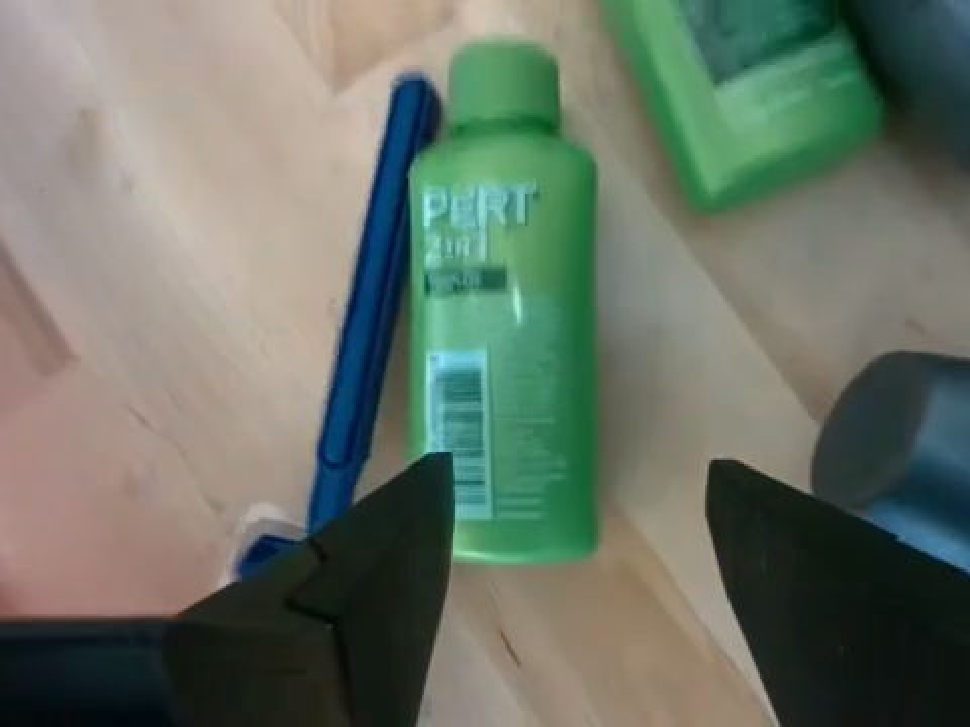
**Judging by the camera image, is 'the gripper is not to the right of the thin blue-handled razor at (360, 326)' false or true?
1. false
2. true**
1.

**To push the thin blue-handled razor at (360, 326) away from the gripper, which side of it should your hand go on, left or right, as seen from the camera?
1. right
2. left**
1.

